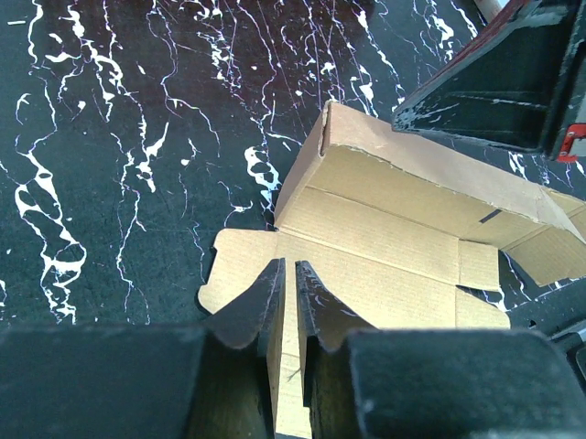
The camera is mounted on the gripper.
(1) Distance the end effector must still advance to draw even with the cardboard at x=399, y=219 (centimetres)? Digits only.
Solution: 13.4
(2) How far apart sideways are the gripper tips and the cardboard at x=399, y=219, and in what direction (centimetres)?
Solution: right: 9.8
